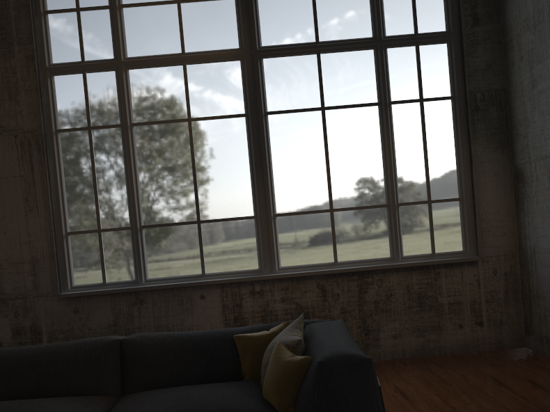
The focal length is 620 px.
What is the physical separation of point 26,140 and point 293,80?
274 centimetres

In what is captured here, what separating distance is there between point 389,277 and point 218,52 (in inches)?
112

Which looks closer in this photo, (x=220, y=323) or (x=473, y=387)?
(x=473, y=387)

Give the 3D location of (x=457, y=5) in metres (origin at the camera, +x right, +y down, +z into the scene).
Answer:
(1.85, -2.03, 6.44)

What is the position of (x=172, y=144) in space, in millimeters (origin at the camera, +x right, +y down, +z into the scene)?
(-1039, -620, 6287)

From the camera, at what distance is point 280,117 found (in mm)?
6335

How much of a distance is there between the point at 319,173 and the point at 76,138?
8.16 ft

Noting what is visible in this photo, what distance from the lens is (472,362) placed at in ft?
19.1

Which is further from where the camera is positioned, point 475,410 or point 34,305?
point 34,305

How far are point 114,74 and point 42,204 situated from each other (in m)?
1.49

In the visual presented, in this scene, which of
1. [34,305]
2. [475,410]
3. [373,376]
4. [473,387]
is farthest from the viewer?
[34,305]

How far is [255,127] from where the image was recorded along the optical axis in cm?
630

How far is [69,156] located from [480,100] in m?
4.17

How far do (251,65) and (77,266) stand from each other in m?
2.69

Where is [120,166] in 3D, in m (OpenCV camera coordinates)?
(-1.57, -0.40, 6.26)

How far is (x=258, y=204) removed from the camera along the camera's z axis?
6260 millimetres

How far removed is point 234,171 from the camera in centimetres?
630

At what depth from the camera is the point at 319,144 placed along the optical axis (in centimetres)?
634

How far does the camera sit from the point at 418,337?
20.4 feet

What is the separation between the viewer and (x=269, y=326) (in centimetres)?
383

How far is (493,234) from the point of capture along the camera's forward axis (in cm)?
630

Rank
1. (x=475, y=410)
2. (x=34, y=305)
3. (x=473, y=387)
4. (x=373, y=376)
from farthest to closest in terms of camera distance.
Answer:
(x=34, y=305) > (x=473, y=387) > (x=475, y=410) > (x=373, y=376)

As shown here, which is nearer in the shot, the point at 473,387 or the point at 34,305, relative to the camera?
the point at 473,387
